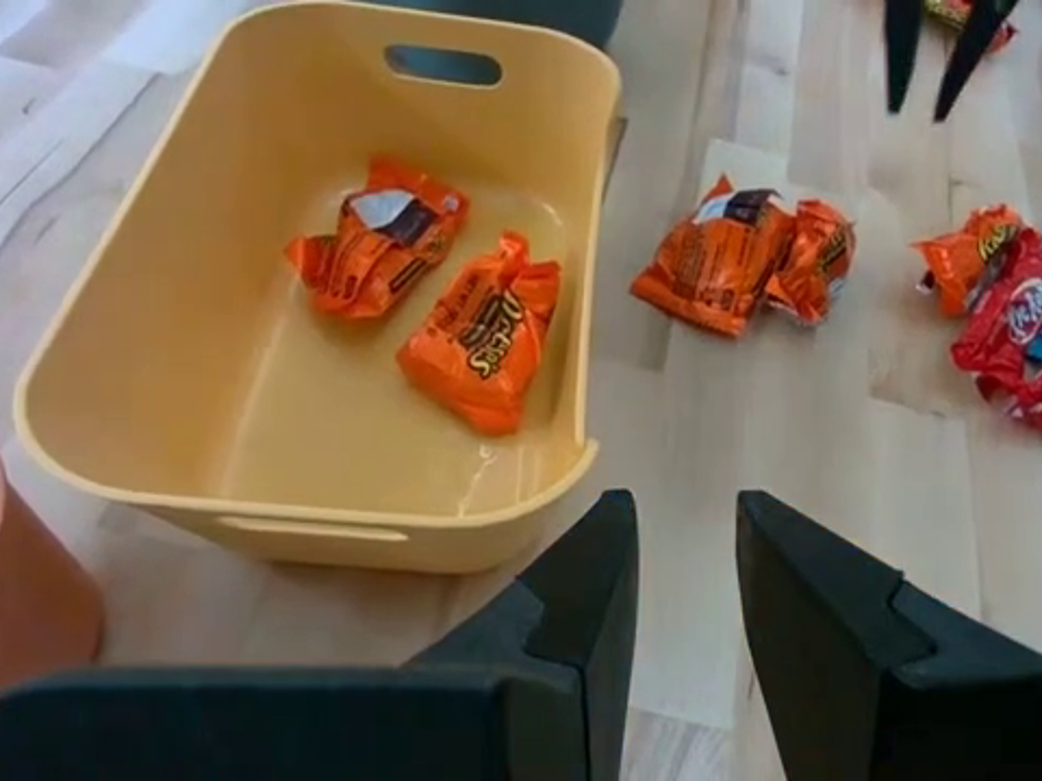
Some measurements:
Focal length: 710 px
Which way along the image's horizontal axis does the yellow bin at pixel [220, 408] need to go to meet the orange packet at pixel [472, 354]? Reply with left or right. Right.
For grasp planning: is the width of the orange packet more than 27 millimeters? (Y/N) Y.
